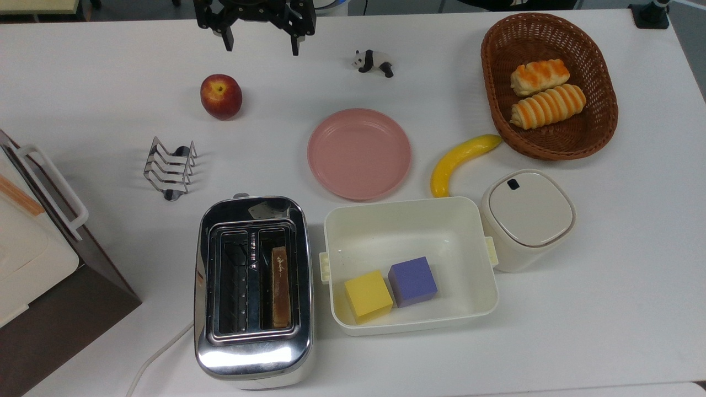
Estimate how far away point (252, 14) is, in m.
0.620
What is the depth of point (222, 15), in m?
0.652
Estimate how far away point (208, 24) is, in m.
0.641
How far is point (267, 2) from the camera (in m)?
0.601
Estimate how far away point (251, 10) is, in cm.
61.5
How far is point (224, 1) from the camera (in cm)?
60.4
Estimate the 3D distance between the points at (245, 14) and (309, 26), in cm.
8.1
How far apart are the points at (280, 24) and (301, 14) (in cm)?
3.2
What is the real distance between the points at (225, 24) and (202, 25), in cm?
3.2
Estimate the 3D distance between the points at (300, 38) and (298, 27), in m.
0.023
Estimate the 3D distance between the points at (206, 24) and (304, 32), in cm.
12.8
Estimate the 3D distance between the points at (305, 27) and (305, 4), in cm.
3.9
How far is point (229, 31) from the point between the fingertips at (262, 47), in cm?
4.9
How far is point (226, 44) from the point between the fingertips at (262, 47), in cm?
5.0
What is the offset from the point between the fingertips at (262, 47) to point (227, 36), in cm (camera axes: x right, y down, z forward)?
-4.3, -0.7, -2.6
